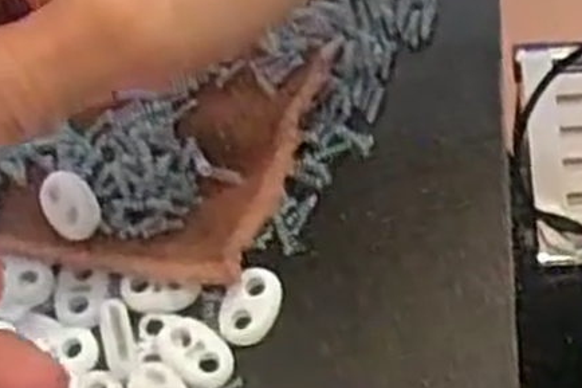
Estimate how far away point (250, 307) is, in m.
0.288
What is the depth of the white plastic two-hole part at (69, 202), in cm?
30.1
